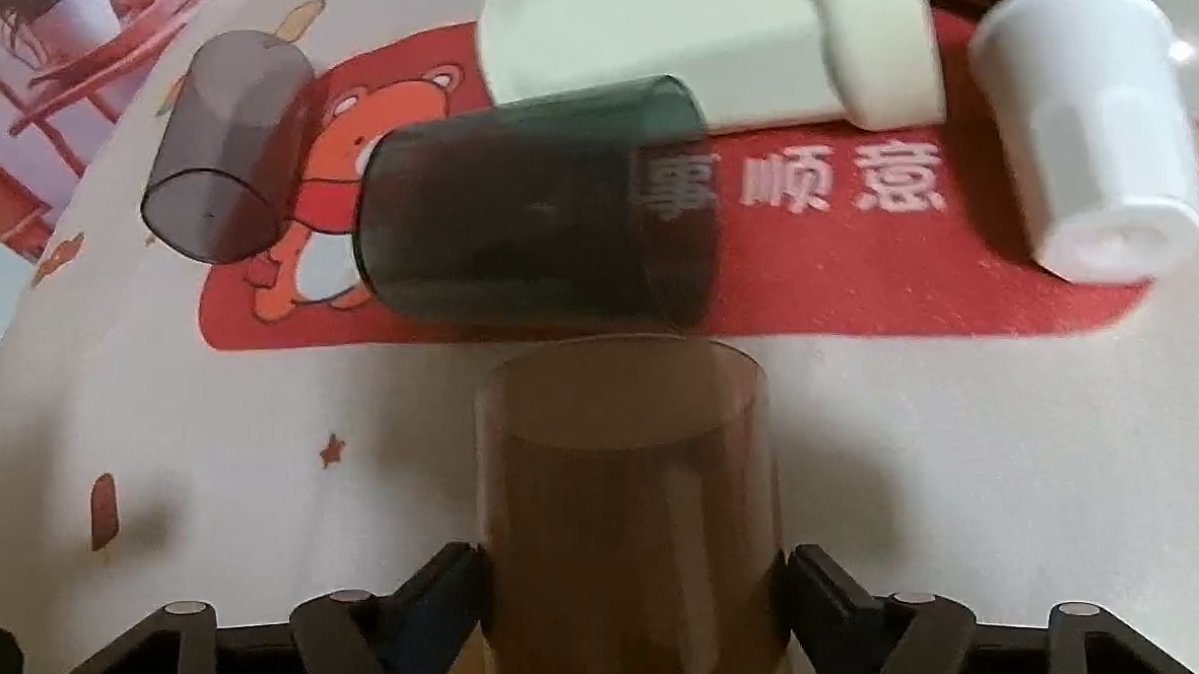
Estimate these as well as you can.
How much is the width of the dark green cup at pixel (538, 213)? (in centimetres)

I'd estimate 6.4 centimetres.

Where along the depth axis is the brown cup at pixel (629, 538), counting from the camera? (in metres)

It's roughly 0.111 metres from the lens.

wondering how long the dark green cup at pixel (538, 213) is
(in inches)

Somewhere around 4.2 inches.

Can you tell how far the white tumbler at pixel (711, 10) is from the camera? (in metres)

I'd say 0.193 metres.

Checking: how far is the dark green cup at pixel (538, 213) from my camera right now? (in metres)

About 0.190 metres from the camera.

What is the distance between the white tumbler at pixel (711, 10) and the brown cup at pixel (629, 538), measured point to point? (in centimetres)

My estimate is 15.2 centimetres.

